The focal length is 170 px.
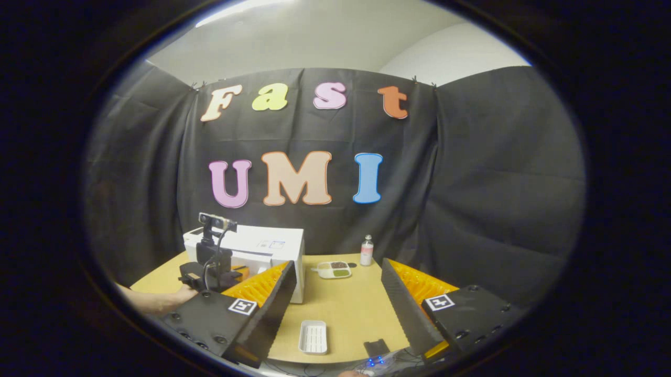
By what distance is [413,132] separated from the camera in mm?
864

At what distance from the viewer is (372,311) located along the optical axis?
44.9cm

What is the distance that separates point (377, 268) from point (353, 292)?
23.5cm

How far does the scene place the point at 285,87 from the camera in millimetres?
804

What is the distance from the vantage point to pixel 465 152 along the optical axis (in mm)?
662

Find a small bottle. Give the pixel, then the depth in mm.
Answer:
(367, 250), 781 mm

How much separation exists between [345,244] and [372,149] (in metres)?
0.63

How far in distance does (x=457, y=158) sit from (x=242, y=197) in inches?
47.39

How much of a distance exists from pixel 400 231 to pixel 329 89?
1.07 m

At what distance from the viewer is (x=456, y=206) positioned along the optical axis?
0.72m

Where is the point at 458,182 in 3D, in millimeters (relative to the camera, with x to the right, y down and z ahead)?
(650, -55, 710)

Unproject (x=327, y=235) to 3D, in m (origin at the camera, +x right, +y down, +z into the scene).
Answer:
(-0.046, 0.282, 0.912)

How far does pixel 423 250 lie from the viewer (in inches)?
36.25

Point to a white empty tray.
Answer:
(312, 337)

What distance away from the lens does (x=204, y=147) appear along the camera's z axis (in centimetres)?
73.1

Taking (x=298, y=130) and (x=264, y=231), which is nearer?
(x=264, y=231)

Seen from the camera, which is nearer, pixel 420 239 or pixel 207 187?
pixel 207 187

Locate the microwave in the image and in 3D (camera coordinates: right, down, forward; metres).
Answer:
(272, 246), at (-0.215, 0.213, 0.520)

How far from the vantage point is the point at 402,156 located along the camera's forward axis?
896 millimetres
